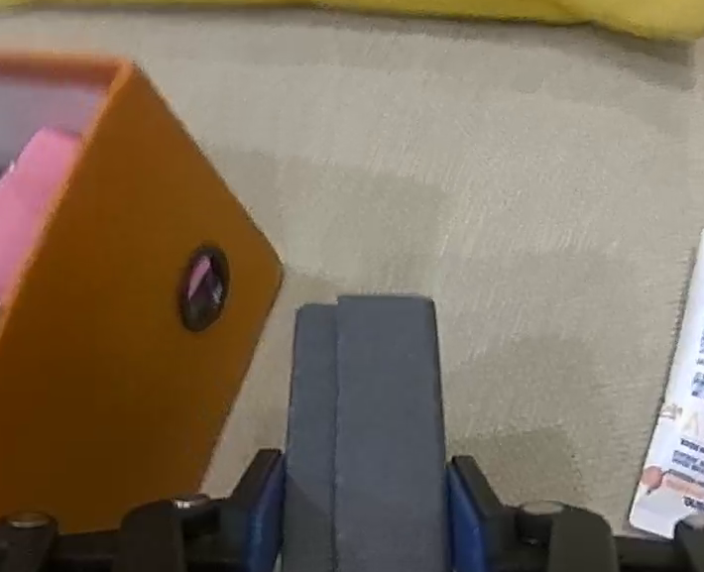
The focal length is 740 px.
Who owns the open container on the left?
Can't tell from the photo.
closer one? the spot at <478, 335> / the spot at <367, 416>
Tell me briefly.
Closer: the spot at <367, 416>
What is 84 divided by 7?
12
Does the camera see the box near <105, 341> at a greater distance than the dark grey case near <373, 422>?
Yes.
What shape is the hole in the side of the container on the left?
The hole is round, and looks oval from this angle.
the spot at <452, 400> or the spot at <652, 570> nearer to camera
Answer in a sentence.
The spot at <652, 570> is the nearer one.
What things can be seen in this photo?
There is an orange box with something pink inside, a dark grey block-like object between gripper jaws, a white printed item, and something yellow, on a beige surface.
